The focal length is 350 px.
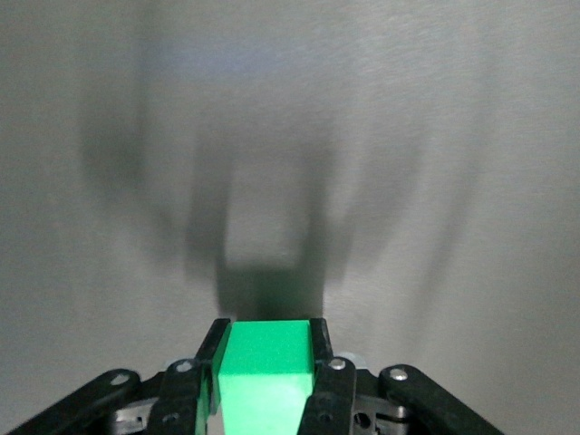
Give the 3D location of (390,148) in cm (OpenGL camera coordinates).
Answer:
(3.9, 2.9, -14.1)

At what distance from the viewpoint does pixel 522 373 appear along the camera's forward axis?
0.172 metres

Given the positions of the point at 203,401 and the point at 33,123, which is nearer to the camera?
the point at 203,401

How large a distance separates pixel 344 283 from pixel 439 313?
47 mm

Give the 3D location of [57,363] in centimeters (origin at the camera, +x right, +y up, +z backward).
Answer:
(-12.1, -7.3, -17.9)

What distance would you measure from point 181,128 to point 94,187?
47 millimetres

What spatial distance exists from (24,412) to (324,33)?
241 millimetres

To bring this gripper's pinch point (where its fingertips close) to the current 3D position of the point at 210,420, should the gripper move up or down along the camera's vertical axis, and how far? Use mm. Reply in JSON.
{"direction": "down", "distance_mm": 46}

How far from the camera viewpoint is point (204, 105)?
5.43 inches

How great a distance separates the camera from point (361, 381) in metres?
0.115

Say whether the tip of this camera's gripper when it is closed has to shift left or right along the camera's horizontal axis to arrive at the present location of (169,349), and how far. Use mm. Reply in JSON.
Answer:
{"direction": "left", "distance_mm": 51}

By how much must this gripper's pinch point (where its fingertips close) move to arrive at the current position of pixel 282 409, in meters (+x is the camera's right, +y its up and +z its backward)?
(0.006, -0.007, 0.036)

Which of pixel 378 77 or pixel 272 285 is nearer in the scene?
pixel 378 77

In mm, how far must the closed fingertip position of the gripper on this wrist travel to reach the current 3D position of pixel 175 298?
52

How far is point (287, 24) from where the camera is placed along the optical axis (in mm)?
128

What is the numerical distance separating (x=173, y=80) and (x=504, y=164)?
13.6 cm

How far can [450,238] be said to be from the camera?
0.152 m

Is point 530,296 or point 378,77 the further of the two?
point 530,296

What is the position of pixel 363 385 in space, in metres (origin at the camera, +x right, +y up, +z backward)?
(0.023, -0.053, -0.113)

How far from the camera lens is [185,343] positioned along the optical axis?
0.172 metres

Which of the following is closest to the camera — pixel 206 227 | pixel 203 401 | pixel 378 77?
pixel 203 401

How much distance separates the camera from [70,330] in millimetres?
172

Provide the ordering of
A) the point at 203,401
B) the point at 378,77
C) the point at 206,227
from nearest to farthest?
the point at 203,401
the point at 378,77
the point at 206,227

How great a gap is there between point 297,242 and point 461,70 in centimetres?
9.3

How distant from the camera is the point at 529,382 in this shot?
0.173 meters

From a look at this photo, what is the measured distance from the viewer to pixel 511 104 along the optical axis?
13.4cm

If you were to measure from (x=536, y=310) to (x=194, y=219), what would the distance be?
0.162m
